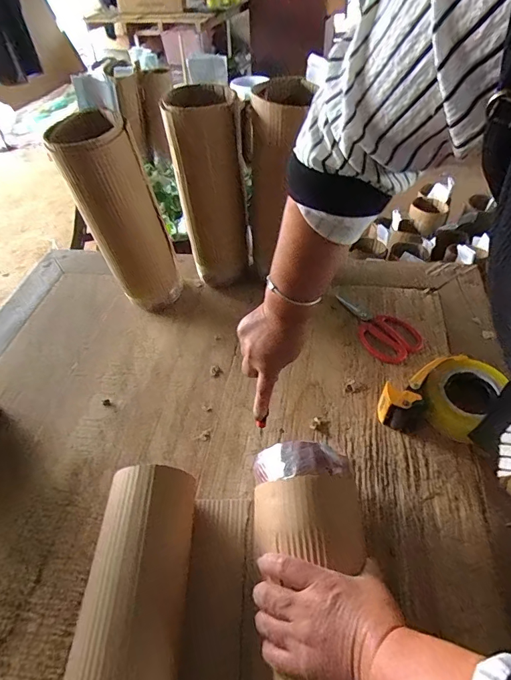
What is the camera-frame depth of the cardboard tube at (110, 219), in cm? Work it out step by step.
Opposite edges: (74, 112), (173, 301)
Physical size across the line of sight: about 37.2 cm
Size in the image = sqrt((173 - 74)^2 + (301 - 112)^2) = 213 px
Focal length: about 390 px
Depth = focal length * physical size / size in the image = 390 * 37.2 / 213 = 68.1 cm
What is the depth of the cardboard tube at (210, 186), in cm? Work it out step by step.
Opposite edges: (194, 84), (228, 287)
Physical size across the line of sight: about 37.6 cm
Size in the image = sqrt((228 - 194)^2 + (287 - 84)^2) = 206 px
Depth = focal length * physical size / size in the image = 390 * 37.6 / 206 = 71.2 cm
